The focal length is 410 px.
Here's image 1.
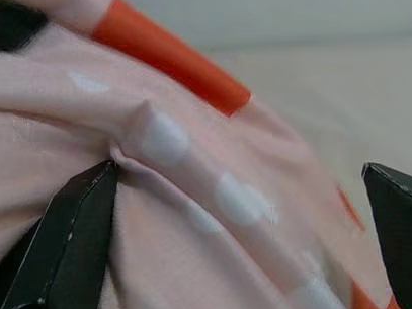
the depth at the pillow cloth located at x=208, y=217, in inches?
4.1
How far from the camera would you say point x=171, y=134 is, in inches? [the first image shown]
4.2
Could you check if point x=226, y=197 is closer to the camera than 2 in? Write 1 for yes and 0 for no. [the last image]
0
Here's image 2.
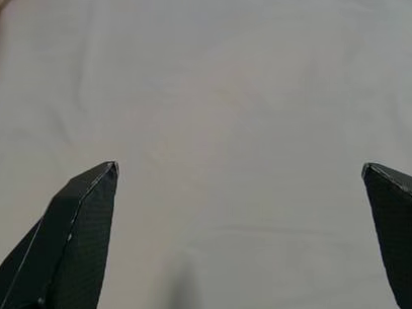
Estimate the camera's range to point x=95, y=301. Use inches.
3.6
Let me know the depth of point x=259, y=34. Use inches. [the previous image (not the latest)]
33.7
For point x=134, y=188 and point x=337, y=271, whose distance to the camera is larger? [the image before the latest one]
point x=337, y=271
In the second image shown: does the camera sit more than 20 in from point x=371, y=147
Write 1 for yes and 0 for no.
0
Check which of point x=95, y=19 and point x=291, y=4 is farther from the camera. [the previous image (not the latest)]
point x=291, y=4
